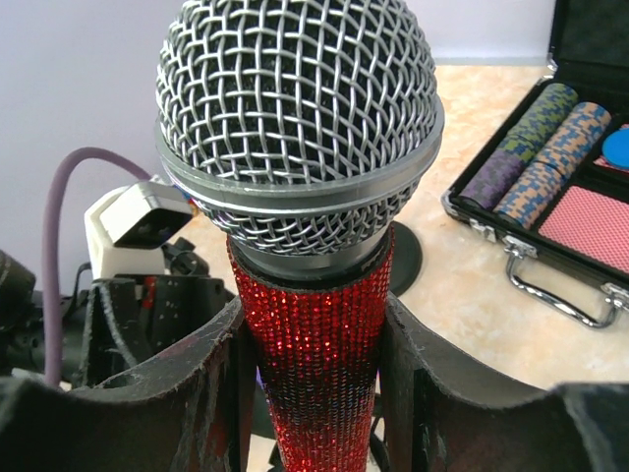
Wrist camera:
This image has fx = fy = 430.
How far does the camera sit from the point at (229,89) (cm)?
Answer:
The point at (229,89) sits about 6.4 centimeters away.
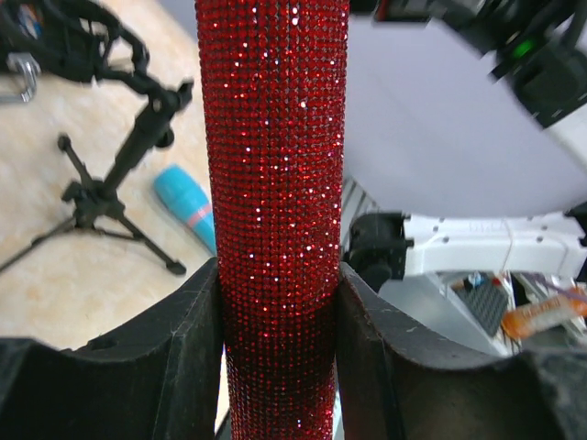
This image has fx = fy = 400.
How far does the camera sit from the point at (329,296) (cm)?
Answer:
The point at (329,296) sits about 11.9 centimeters away.
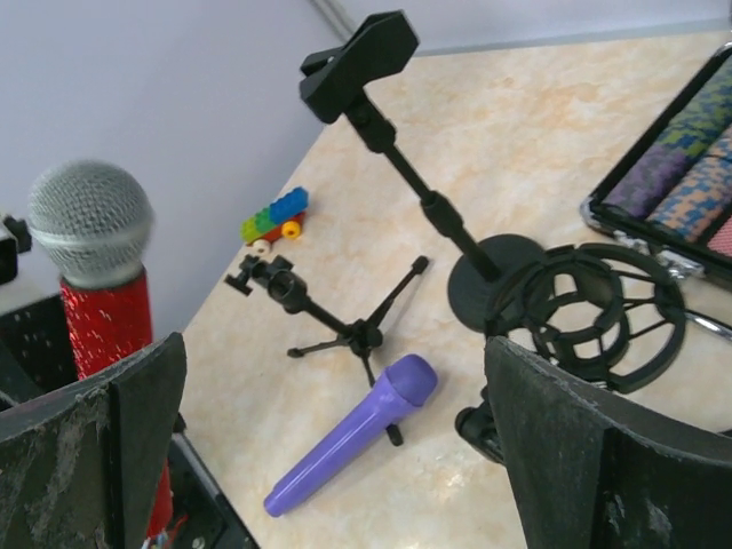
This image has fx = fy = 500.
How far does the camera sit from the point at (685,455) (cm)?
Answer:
The point at (685,455) sits about 6.7 centimeters away.
